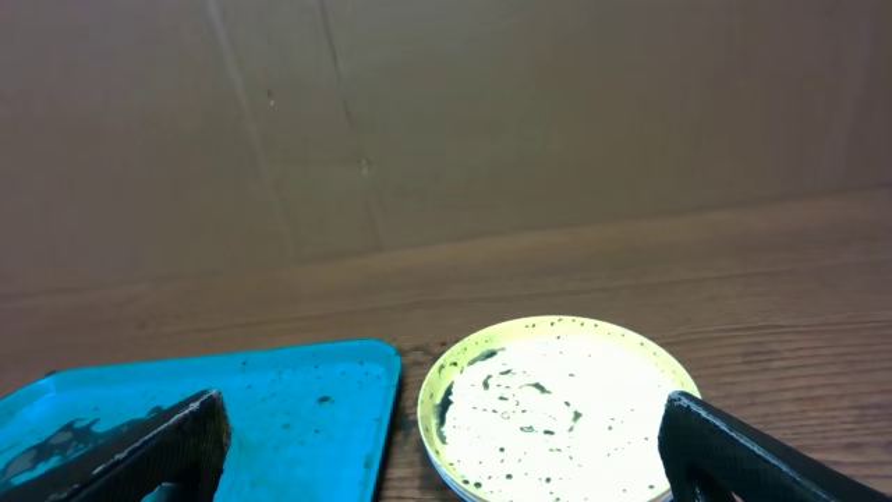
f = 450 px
Moving forward 10 centimetres along where it's aimed, does the hand stay short of the round plate located at [547, 391]? Return a boolean.
true
Which way should the end effector shift to line up with the round plate located at [547, 391], left or right?
The side of the gripper that the round plate located at [547, 391] is on is the right.
How far is the small tray located at [311, 392] from where the fingertips are?
The distance from the fingertips to the small tray located at [311, 392] is 33.1 centimetres.
